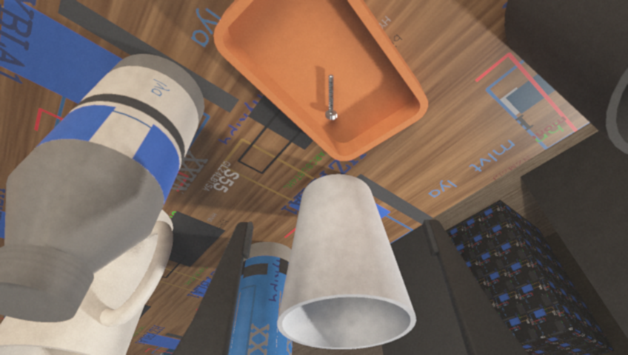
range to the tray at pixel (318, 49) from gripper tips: 0.097 metres
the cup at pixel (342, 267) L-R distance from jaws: right 0.006 metres
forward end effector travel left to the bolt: 0.086 metres
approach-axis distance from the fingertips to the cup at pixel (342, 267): 0.009 metres
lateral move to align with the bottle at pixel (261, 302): left 0.053 metres
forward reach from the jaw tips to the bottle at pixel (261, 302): 0.032 metres
